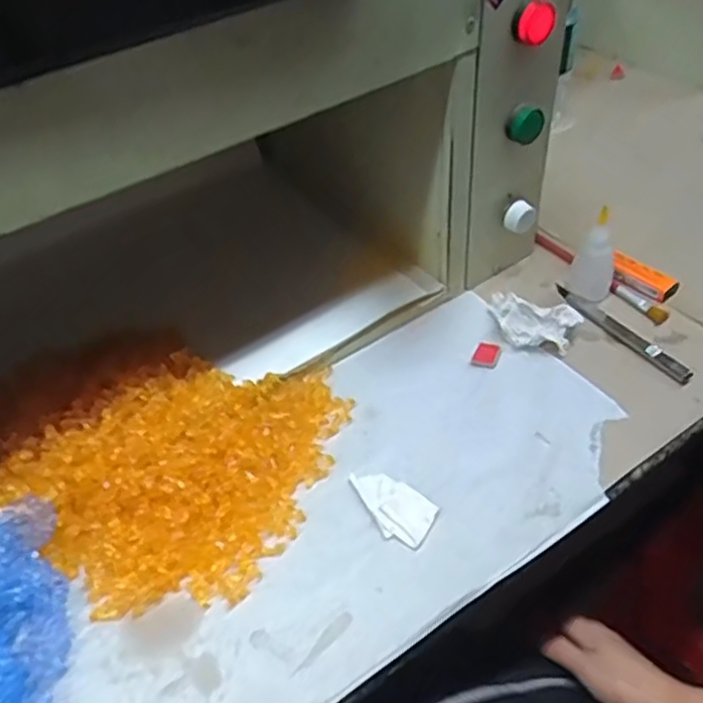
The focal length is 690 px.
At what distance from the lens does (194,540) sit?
44.4 cm

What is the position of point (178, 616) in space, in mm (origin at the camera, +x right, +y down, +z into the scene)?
(-105, 161, 420)

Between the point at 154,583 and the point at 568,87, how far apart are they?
0.70 meters

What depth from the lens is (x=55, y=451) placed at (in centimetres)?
46.5

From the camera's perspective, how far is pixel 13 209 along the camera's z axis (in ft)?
1.11

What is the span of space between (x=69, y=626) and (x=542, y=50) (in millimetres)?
484

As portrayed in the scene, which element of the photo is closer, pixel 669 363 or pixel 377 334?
pixel 669 363

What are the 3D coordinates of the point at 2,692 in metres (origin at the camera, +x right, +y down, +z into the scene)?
(-0.189, 0.184, 0.374)

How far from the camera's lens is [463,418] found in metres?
0.51

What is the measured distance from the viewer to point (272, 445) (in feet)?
1.60

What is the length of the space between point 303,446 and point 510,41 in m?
0.31

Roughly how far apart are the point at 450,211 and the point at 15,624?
16.19 inches

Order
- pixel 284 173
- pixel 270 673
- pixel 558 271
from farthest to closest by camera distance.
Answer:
pixel 284 173, pixel 558 271, pixel 270 673

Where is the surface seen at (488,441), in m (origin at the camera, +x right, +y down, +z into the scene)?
(0.098, 0.064, 0.494)

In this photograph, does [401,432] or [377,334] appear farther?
[377,334]

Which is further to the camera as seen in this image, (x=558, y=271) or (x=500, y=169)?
(x=558, y=271)

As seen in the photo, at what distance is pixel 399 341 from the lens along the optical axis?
0.57 m

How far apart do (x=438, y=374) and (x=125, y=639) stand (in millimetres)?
285

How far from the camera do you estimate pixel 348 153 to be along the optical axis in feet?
2.10

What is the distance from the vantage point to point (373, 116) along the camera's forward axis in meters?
0.59

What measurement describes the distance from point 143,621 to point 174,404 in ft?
0.48

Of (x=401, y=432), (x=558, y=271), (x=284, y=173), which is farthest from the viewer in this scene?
(x=284, y=173)

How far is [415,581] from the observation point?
0.42 m
